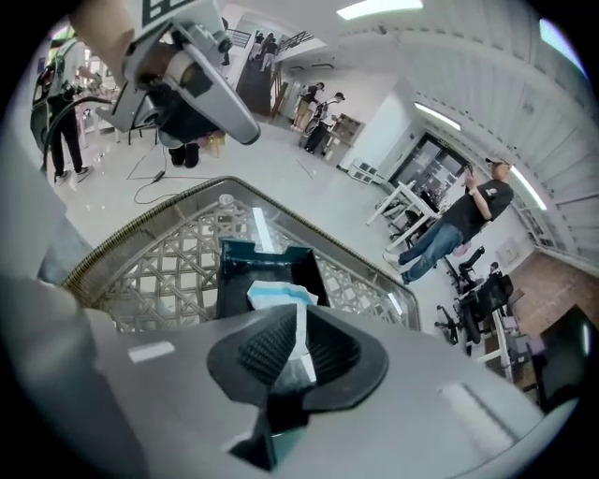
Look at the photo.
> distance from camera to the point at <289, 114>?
Maybe 4.675 metres.
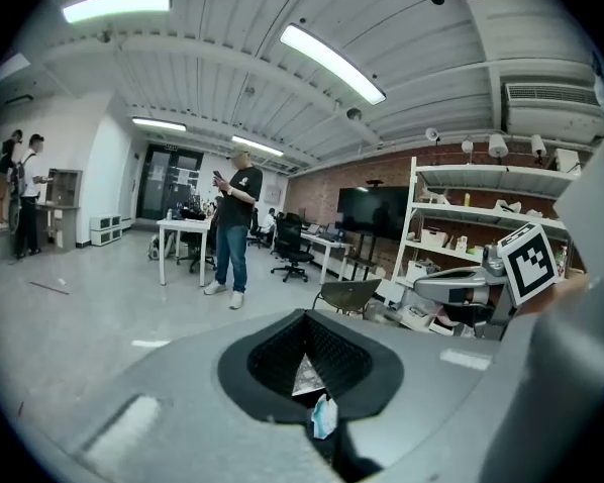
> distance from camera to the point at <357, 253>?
Maybe 2.340 metres.
